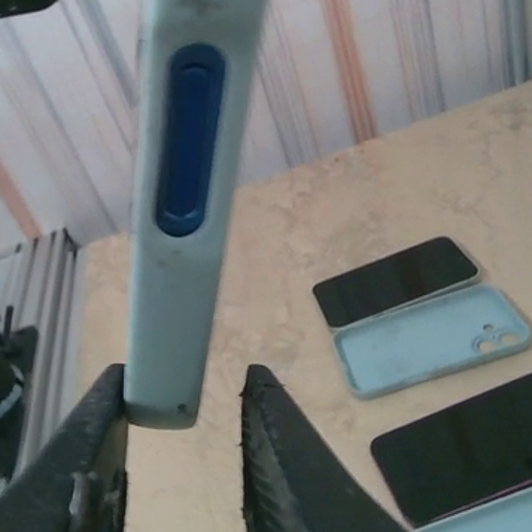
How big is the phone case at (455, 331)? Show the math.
True size ≈ 14.9 cm
Edges: (345, 366), (515, 312)
Size in the image = √((515 − 345)² + (366 − 312)²) = 178 px
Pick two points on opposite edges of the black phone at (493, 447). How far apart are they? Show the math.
True size ≈ 7.0 cm
Edges: (475, 397), (510, 492)
Size in the image = √((510 − 475)² + (492 − 397)²) = 101 px
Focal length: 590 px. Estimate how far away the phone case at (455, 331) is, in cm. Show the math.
Depth = focal length × true size ÷ size in the image = 590 × 14.9 ÷ 178 = 49.4 cm
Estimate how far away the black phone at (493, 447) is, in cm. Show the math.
Depth = focal length × true size ÷ size in the image = 590 × 7.0 ÷ 101 = 40.9 cm
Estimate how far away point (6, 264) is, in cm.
87.7
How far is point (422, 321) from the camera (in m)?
0.517
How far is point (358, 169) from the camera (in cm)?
75.3
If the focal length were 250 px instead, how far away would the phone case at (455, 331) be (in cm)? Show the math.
Depth = focal length × true size ÷ size in the image = 250 × 14.9 ÷ 178 = 20.9 cm
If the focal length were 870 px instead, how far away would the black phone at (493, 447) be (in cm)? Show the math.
Depth = focal length × true size ÷ size in the image = 870 × 7.0 ÷ 101 = 60.3 cm
